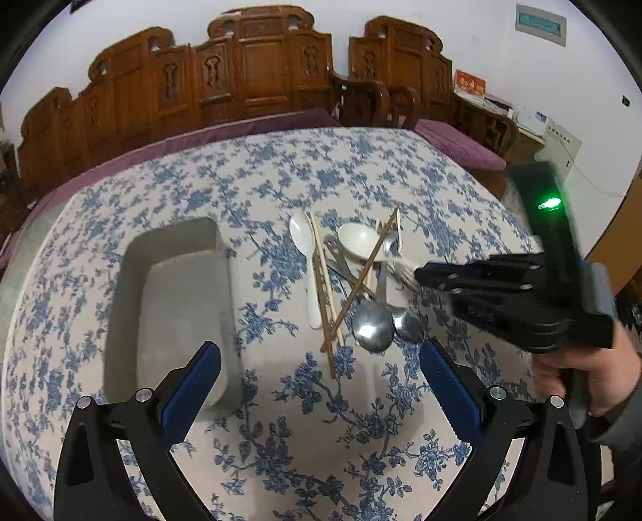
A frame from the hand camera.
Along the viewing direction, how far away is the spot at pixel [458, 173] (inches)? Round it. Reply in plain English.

The spot at pixel [458, 173] has a depth from the camera of 19 inches.

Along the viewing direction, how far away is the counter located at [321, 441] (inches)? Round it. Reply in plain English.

The counter located at [321, 441] has a depth from the camera of 7 inches.

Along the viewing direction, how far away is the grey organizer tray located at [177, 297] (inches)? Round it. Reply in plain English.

The grey organizer tray located at [177, 297] has a depth from the camera of 10 inches.

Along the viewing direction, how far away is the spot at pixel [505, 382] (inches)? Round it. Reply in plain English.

The spot at pixel [505, 382] has a depth from the camera of 8 inches.

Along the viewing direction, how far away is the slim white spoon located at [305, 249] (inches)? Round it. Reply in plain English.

The slim white spoon located at [305, 249] has a depth from the camera of 12 inches.

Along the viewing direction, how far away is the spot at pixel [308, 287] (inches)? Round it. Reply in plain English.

The spot at pixel [308, 287] has a depth from the camera of 11 inches.

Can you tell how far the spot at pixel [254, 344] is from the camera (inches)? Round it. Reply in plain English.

Relative to the camera, the spot at pixel [254, 344] sits at a depth of 9 inches.

